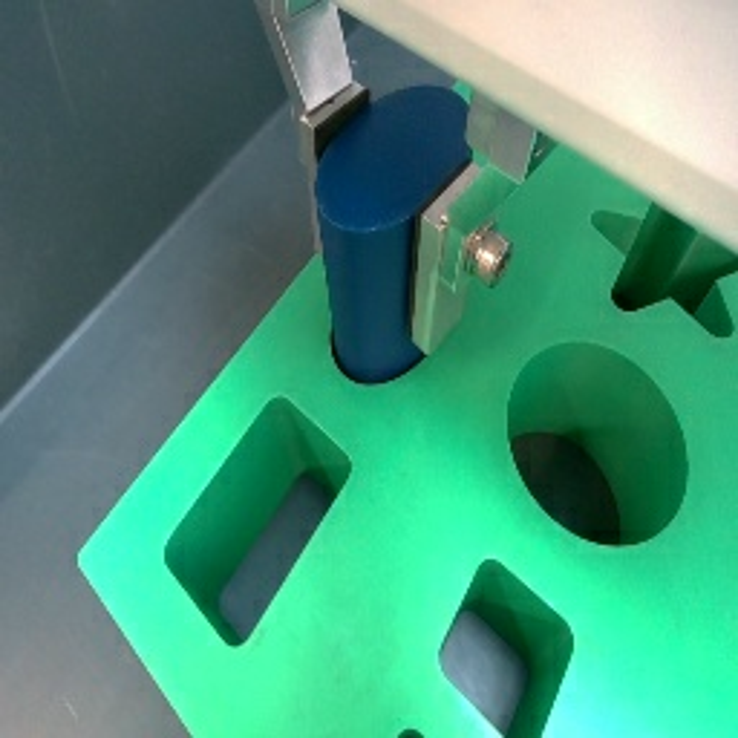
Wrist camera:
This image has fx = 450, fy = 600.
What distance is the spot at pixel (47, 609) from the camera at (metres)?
0.177m
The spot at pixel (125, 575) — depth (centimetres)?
13.1cm
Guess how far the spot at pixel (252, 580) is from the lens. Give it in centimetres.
17.2cm
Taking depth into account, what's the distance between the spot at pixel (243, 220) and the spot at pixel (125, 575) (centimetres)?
17.3cm
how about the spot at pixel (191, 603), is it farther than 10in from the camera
No
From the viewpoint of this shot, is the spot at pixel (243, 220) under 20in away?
Yes
